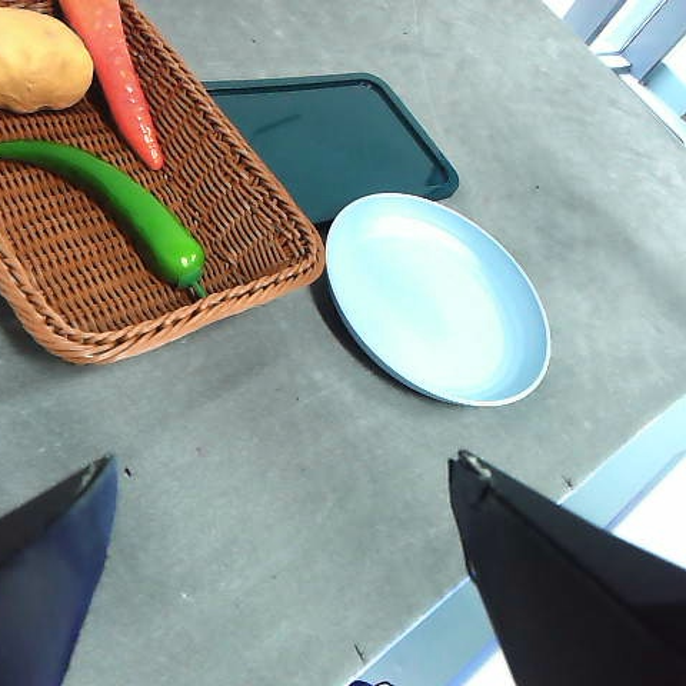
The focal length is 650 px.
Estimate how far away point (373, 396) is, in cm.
45.2
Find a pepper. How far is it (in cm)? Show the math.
Location: (112, 199)
Edges: (21, 140), (203, 268)
Apparent span = √((203 - 21)² + (268 - 140)²) = 223 px
True span ≈ 14.3 cm
Distance from the camera = focal length · true span / apparent span = 650 · 14.3 / 223 = 41.7 cm
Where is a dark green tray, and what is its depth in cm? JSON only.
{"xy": [333, 135], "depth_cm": 59.4}
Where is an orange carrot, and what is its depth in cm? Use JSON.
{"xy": [115, 72], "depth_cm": 44.7}
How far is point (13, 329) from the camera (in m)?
0.374
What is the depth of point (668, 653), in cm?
7.0
